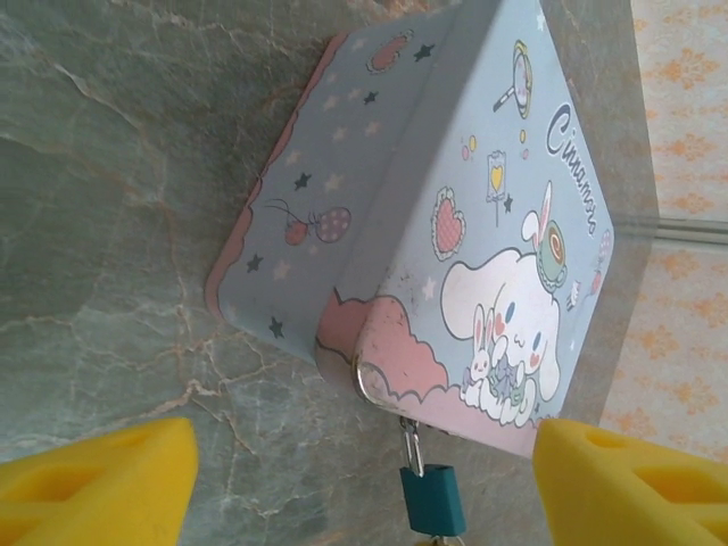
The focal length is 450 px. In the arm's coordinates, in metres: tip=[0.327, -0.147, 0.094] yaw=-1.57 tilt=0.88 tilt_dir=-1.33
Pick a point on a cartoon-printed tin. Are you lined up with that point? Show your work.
Cartoon-printed tin: pixel (418, 247)
Spot straight below the gripper: (173, 338)
Offset right in the picture ≈ 0.032 m
Offset up in the picture ≈ 0.035 m
Picture right, in the arm's axes = (cos(yaw), sin(yaw)) = (cos(-1.57), sin(-1.57)) = (0.001, -1.000)
Picture up, in the arm's axes = (-sin(yaw), cos(yaw)) = (1.000, 0.001)
Move = offset right * picture right + offset up * picture up = 0.032 * (0.001, -1.000) + 0.035 * (1.000, 0.001) = (0.035, -0.032) m
Target = tip + move = (0.327, -0.147) + (0.035, -0.032) = (0.362, -0.179) m
Distance to move = sqrt(0.035^2 + (-0.032)^2) = 0.047 m
Lined up (within 0.02 m)? 0.047 >= 0.02, so no
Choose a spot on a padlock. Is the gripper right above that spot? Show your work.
Padlock: pixel (433, 503)
Spot straight below the gripper: (173, 338)
Offset right in the picture ≈ 0.063 m
Offset up in the picture ≈ -0.073 m
Picture right, in the arm's axes = (cos(yaw), sin(yaw)) = (cos(-1.57), sin(-1.57)) = (0.001, -1.000)
Picture up, in the arm's axes = (-sin(yaw), cos(yaw)) = (1.000, 0.001)
Move = offset right * picture right + offset up * picture up = 0.063 * (0.001, -1.000) + (-0.073) * (1.000, 0.001) = (-0.073, -0.063) m
Target = tip + move = (0.327, -0.147) + (-0.073, -0.063) = (0.254, -0.210) m
Distance to move = sqrt((-0.073)^2 + (-0.063)^2) = 0.096 m
Lined up (within 0.02 m)? 0.096 >= 0.02, so no
